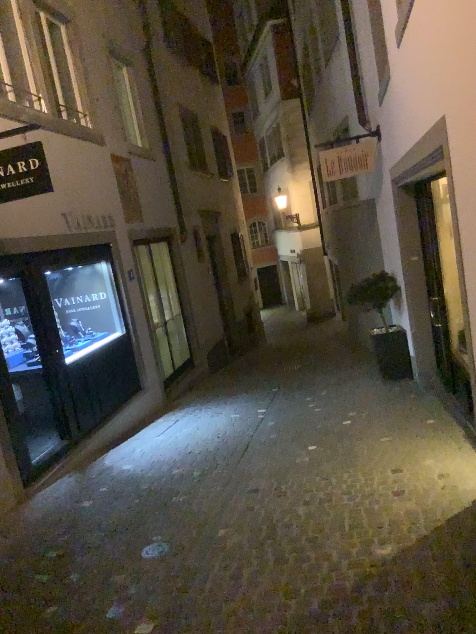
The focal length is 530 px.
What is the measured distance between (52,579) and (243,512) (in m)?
1.29

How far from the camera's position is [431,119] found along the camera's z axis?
2885 millimetres

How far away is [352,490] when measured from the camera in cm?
372

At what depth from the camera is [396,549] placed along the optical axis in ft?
9.24

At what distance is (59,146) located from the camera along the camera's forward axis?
4.37 metres

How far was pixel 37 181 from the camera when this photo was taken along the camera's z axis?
4.12 m

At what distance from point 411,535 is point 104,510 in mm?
2286

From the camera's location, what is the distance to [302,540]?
10.3ft

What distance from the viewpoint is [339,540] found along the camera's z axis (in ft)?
9.98

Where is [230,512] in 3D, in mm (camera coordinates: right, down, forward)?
(-44, 1431, 3725)

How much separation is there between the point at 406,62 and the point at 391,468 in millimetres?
2877

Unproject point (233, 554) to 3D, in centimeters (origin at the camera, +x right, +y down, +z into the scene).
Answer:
(-2, 144, 311)

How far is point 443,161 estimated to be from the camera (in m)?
3.00

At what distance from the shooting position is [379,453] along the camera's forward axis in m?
4.30

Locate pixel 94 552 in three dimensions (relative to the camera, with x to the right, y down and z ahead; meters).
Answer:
(-0.91, 1.55, 3.38)
